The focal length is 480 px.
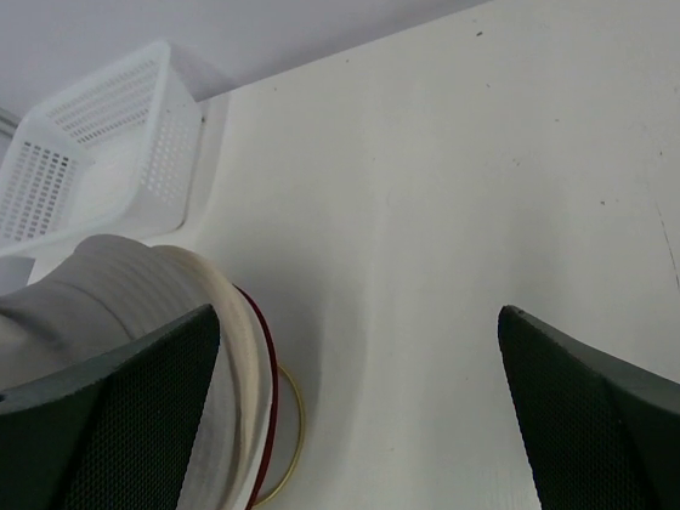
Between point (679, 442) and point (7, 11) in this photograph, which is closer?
point (679, 442)

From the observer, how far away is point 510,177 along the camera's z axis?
412mm

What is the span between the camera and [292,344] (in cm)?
47.1

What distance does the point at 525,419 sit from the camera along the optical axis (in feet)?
0.403

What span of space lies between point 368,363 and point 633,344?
20.8 cm

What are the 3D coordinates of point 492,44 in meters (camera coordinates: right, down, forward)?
(0.155, -0.215, 0.475)

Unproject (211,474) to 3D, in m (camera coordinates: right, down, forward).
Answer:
(-0.079, 0.136, 0.296)

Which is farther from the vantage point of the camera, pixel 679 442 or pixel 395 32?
pixel 395 32

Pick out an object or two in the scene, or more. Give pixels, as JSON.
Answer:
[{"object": "thin gold ring", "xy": [288, 431]}]

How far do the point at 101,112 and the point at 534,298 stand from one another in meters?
0.699

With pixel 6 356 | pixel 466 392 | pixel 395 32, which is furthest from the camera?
pixel 395 32

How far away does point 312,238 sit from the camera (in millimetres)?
506

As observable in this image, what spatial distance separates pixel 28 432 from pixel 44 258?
2.707ft

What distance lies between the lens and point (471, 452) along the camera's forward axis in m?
0.348

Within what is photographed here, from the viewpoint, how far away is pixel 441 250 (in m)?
0.422

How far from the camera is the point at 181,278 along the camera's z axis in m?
0.325

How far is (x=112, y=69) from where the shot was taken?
0.677 meters

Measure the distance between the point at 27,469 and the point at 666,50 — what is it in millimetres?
486
